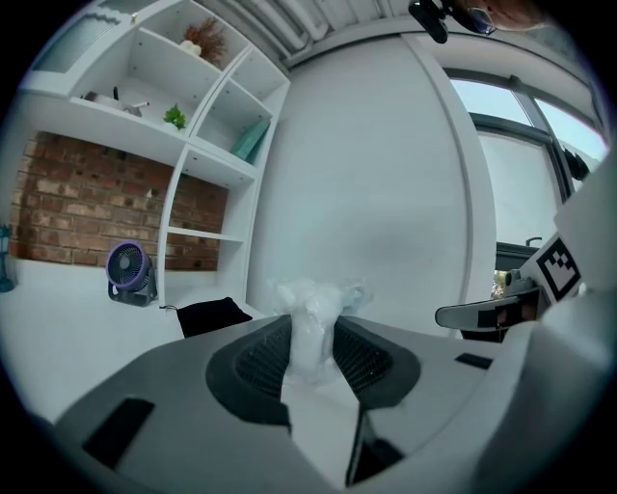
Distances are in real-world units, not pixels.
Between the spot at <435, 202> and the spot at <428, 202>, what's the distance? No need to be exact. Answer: Approx. 2cm.
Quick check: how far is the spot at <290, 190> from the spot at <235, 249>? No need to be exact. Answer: Approx. 37cm.
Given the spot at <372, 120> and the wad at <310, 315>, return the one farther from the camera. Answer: The spot at <372, 120>.
